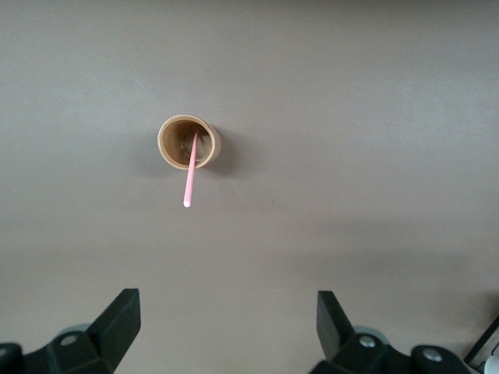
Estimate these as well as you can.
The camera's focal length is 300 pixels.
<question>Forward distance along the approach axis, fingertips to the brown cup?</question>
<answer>It's 13.4 in.</answer>
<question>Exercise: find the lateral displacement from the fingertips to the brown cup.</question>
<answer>For the brown cup: 4.3 in to the left.</answer>
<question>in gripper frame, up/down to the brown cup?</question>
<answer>Move 4.1 in up.</answer>
